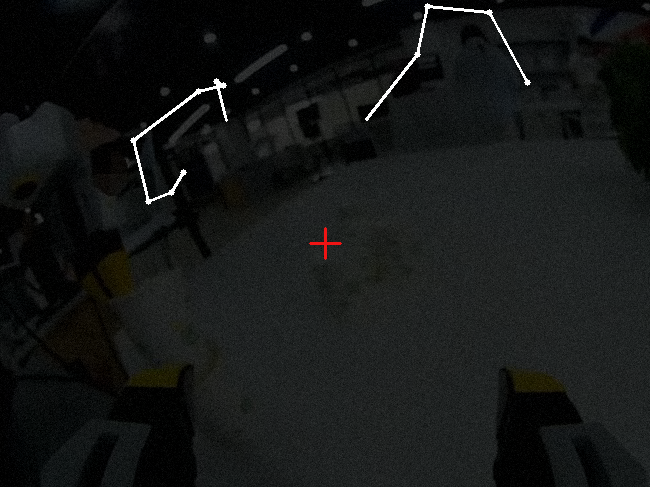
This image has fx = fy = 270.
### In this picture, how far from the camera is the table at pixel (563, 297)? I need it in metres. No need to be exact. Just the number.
0.2

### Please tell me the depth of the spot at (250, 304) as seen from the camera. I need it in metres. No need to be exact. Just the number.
0.4

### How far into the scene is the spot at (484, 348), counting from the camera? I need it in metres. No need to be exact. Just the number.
0.2

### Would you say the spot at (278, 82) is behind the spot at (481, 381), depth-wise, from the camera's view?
Yes

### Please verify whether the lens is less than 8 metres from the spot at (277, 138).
Yes

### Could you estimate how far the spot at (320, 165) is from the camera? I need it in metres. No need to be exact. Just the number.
5.1

